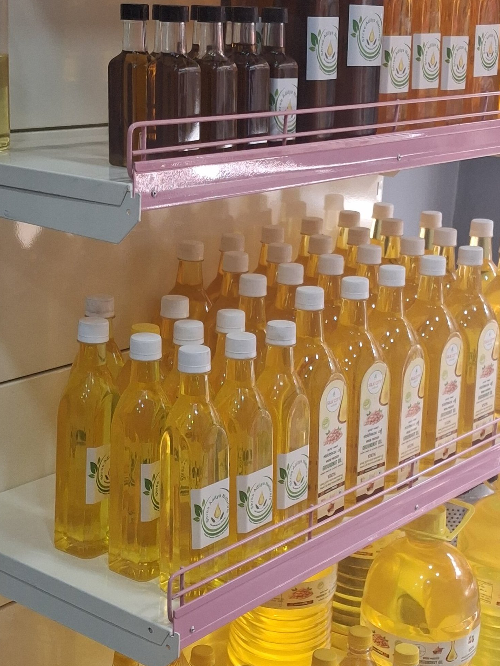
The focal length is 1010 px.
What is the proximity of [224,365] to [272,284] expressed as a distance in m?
0.33

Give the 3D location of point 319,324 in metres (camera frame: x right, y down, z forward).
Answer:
(0.09, -0.01, 1.34)

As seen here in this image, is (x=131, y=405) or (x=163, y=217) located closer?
(x=131, y=405)

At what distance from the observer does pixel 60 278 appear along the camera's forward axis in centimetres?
141

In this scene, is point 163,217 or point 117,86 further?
point 163,217

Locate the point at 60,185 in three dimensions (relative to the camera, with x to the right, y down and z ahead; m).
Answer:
(-0.20, -0.15, 1.05)

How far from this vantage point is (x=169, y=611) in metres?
1.06

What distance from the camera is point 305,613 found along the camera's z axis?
66.0 inches

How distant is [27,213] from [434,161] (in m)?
0.60

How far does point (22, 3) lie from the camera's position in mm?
1273

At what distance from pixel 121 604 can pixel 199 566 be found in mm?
97

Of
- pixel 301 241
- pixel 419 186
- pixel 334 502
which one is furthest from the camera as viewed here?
pixel 419 186

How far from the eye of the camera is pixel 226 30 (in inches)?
48.3

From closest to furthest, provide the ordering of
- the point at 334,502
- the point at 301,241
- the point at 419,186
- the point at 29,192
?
the point at 29,192, the point at 334,502, the point at 301,241, the point at 419,186

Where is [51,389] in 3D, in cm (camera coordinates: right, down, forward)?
(-28, 8, 143)

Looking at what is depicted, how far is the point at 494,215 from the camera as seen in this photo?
8.77ft

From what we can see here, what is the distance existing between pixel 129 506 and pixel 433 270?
62 cm

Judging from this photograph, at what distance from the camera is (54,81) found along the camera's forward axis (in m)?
1.34

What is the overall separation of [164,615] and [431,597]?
74 centimetres

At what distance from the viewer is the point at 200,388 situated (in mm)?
1136

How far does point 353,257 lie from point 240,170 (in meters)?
0.61

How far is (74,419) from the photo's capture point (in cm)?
124

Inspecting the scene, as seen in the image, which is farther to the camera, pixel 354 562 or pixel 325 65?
pixel 354 562
